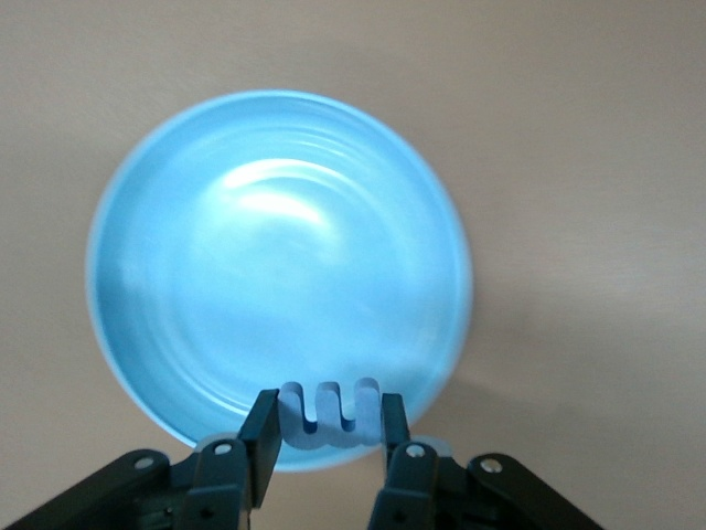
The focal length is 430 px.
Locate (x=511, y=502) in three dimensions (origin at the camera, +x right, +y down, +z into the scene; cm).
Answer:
(3.5, 5.2, 9.5)

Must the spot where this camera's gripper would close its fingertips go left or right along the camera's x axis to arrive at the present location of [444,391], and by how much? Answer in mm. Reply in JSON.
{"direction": "right", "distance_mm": 61}

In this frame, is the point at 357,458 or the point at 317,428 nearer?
the point at 317,428

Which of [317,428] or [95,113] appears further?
[95,113]

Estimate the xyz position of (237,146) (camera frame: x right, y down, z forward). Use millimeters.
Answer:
(-65, -68, 235)

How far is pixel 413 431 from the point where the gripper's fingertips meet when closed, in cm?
10.2

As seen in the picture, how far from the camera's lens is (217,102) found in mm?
215

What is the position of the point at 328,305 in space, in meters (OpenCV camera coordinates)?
(-0.016, 0.020, 0.244)

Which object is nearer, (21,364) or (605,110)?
(605,110)

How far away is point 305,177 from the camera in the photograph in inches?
9.35

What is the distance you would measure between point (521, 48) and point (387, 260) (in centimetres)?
13.5

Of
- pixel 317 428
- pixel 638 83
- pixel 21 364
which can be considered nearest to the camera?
pixel 317 428

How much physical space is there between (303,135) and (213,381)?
0.491ft

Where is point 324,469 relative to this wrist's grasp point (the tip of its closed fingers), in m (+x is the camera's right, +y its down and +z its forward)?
(-0.009, 0.058, 0.092)

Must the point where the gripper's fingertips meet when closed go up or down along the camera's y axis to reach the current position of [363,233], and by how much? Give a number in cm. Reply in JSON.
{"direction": "up", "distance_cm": 8.2}

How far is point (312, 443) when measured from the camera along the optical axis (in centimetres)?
14.9

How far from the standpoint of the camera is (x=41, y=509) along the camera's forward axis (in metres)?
0.093

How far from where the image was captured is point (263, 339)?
0.247 m

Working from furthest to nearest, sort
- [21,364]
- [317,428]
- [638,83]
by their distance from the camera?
1. [21,364]
2. [638,83]
3. [317,428]

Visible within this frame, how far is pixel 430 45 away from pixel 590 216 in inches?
5.07

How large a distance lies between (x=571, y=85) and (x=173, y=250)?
23.9cm

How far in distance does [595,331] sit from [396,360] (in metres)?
0.114

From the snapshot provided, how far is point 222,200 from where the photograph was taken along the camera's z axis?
0.241 meters

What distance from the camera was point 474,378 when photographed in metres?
0.246

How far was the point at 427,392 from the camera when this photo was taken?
0.221 m

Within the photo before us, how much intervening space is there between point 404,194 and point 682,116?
156 mm

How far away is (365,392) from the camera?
0.146m
